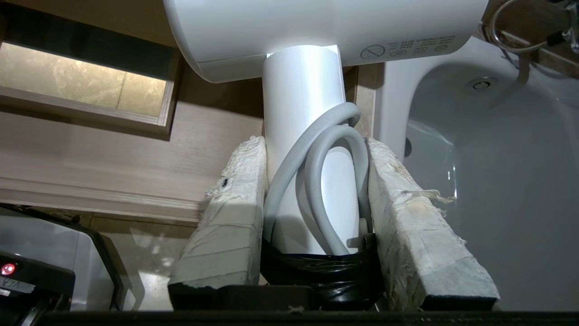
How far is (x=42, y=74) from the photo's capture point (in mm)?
720

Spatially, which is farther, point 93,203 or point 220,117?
point 220,117

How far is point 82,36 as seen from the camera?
0.759 meters

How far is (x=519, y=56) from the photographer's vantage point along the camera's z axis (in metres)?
0.769

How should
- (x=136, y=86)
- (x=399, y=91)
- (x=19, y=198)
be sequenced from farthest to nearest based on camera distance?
1. (x=136, y=86)
2. (x=399, y=91)
3. (x=19, y=198)

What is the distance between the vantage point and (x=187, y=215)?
61.7cm

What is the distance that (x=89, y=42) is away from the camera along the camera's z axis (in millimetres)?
764

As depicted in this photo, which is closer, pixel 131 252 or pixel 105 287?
pixel 105 287

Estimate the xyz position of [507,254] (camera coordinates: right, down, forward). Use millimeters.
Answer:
(675, 276, 899)

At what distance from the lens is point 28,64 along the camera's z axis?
710mm

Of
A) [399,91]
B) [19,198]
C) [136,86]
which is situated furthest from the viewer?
[136,86]

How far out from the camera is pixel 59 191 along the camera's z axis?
1.943ft

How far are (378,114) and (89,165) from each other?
2.280 feet

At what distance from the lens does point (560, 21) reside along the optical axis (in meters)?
0.712

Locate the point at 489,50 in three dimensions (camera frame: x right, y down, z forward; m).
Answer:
(0.509, -0.295, 0.739)

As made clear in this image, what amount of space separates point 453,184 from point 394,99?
2.256ft

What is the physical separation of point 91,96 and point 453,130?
1.169 metres

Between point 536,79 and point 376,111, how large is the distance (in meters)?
0.538

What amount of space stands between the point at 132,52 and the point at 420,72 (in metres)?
0.755

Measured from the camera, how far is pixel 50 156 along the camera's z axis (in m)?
0.680

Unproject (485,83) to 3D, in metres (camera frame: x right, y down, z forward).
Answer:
(0.556, -0.235, 0.824)

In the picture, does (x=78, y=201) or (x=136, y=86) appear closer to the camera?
(x=78, y=201)

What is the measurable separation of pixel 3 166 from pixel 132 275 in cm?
48.1
